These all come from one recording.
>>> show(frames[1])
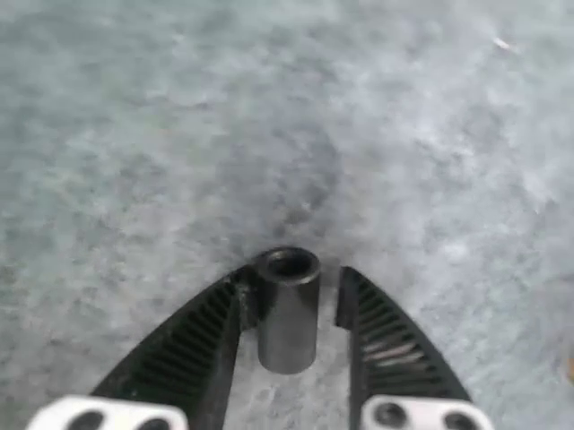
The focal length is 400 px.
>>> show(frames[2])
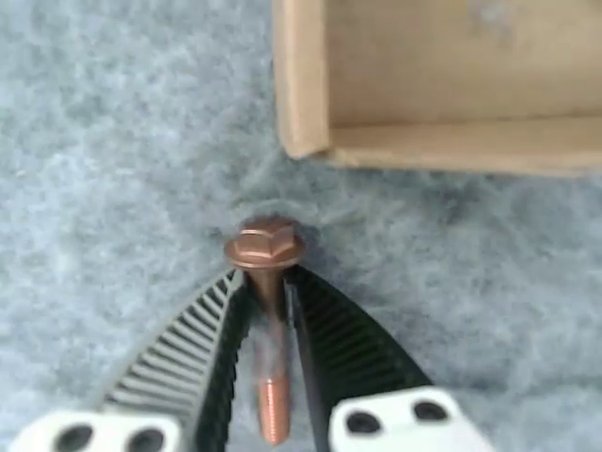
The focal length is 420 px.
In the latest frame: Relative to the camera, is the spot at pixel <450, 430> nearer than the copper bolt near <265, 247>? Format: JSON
{"value": true}
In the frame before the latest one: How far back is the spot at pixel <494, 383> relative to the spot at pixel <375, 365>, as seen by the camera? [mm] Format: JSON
{"value_mm": 83}
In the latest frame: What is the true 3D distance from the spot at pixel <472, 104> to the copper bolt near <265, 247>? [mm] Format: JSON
{"value_mm": 69}
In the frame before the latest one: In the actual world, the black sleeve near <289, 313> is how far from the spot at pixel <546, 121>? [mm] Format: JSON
{"value_mm": 95}
